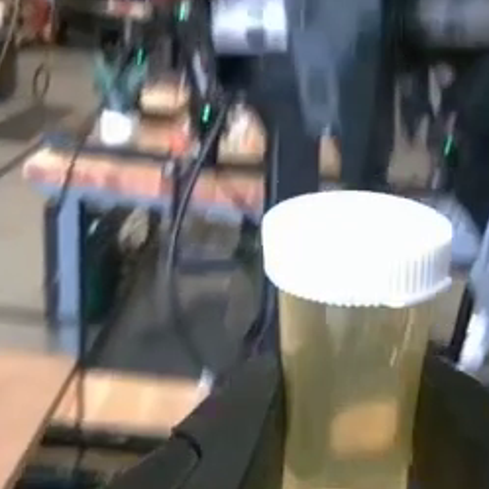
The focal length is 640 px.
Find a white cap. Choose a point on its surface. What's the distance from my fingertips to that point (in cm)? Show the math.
Where the fingertips would meet: pixel (357, 385), depth ≈ 11.0 cm
White cap: pixel (358, 246), depth ≈ 9.0 cm
Ahead = object depth − fingertip depth = 9.0 − 11.0 = -2.0 cm
Right of the fingertips ≈ -0.2 cm
Down from the fingertips ≈ -2.3 cm
Distance = √(ahead² + right² + down²) = √((-2.0)² + (-0.2)² + (-2.3)²) = 3.1 cm
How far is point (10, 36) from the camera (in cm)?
501.2
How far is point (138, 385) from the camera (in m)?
0.711
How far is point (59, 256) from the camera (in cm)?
159.6
